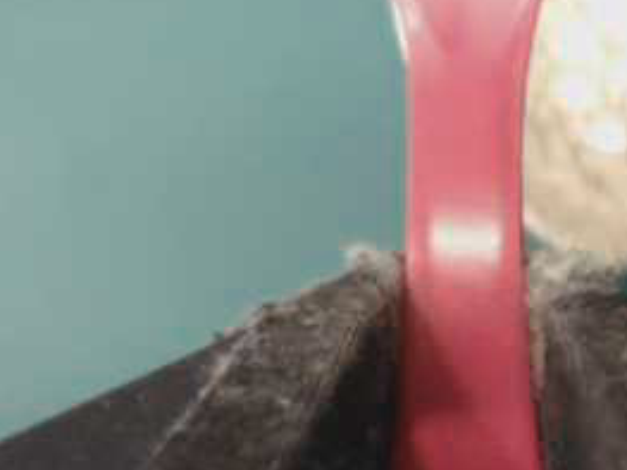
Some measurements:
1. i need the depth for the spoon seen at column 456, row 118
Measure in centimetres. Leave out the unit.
16.0
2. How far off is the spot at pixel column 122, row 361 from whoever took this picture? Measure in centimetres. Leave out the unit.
25.6
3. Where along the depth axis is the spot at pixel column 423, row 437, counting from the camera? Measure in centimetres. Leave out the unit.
15.2
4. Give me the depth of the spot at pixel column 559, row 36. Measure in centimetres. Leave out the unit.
25.0
